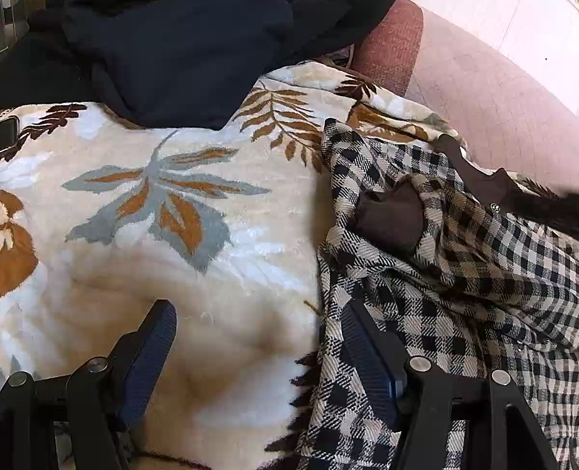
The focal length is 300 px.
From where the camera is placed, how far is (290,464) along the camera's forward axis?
12.8cm

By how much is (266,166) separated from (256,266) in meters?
0.10

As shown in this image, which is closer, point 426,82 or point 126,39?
point 126,39

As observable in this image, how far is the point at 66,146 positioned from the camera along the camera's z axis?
22.1 centimetres

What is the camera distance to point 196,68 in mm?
252

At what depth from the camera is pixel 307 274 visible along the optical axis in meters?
0.21

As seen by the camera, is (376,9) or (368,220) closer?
(368,220)

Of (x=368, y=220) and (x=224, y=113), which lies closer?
(x=368, y=220)

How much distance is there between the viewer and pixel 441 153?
34.4cm

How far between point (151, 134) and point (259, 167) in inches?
4.45

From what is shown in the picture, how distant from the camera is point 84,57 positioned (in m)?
0.22

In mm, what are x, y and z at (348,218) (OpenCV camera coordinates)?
(42, -12, 211)

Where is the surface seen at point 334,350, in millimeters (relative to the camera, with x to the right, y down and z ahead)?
(28, 69, 167)

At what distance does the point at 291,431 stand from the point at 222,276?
10.1cm

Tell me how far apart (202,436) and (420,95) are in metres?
0.54

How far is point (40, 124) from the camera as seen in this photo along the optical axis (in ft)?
0.75

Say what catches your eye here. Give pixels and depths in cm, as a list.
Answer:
- dark garment (185, 33): 23.6 cm
- leaf-patterned blanket (118, 217): 18.1 cm

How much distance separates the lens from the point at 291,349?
171 mm
